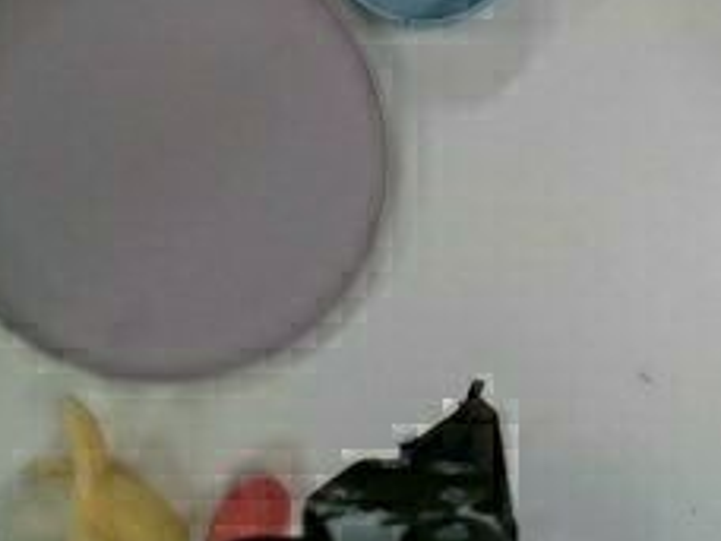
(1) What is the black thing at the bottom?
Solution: It looks like part of the robot's gripper, dark and shiny with a pointed tip.
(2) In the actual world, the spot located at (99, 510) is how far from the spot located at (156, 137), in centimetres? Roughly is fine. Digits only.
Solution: 20
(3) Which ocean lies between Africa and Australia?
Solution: The Indian Ocean lies between Africa and Australia.
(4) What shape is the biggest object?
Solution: Round, like a disc
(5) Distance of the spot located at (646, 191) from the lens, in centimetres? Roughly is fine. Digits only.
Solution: 53
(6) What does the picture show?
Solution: A blurry view of a pale surface with a large greyish-purple disc, part of a blue round object, a yellow item, a red item and a black gripper-like shape.
